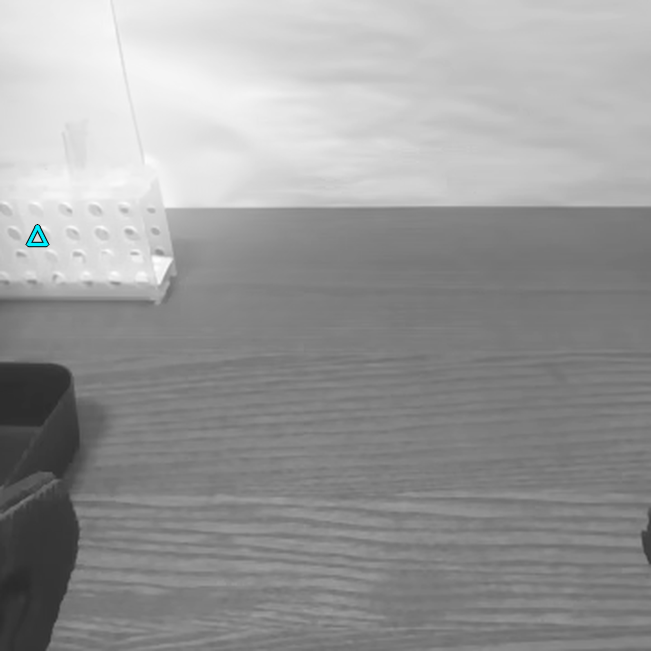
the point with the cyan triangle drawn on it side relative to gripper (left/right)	left
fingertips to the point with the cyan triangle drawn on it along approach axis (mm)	319
